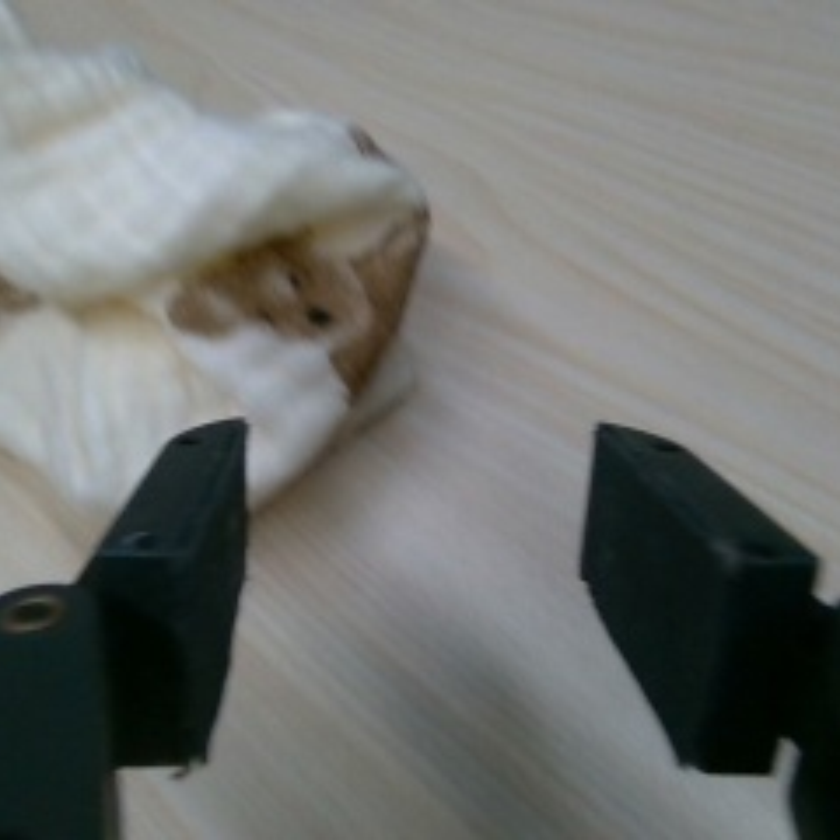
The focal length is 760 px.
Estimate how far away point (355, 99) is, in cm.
22.9
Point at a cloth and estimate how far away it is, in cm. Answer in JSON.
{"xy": [40, 239], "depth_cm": 13.0}
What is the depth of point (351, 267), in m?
0.14
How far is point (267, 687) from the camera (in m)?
0.13
